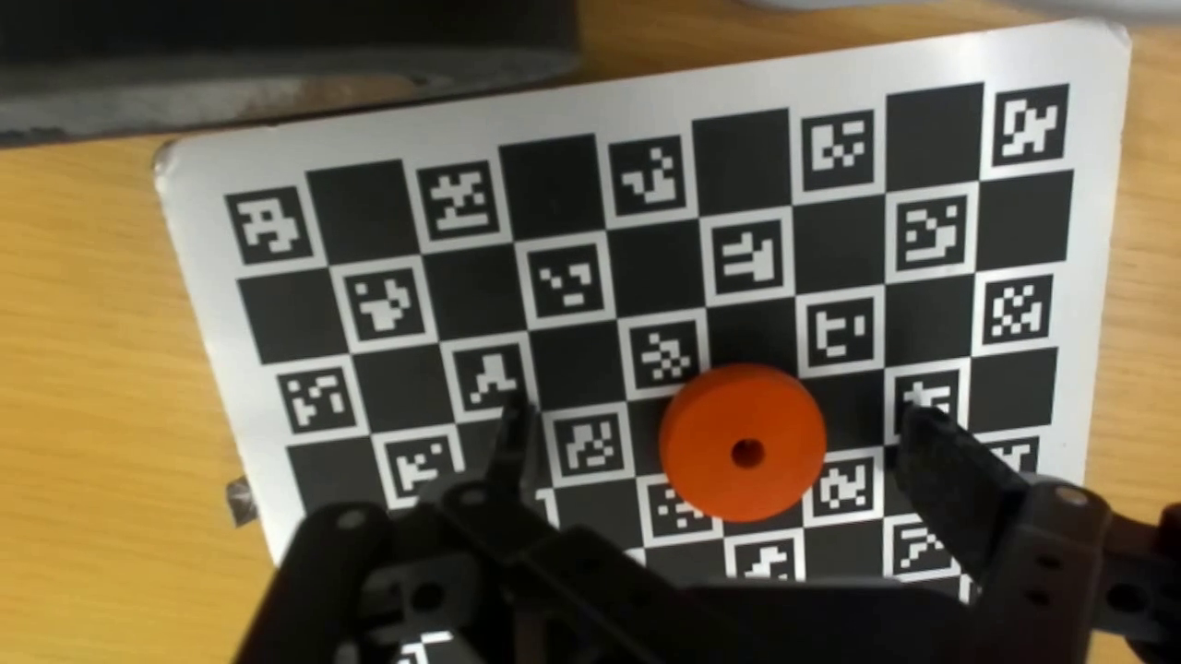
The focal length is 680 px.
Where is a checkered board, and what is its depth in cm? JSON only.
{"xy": [572, 361], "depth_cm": 15.3}
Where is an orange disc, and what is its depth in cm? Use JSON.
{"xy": [744, 444], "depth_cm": 15.8}
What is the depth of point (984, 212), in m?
0.145
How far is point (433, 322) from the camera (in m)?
0.150
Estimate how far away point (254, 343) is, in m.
0.150
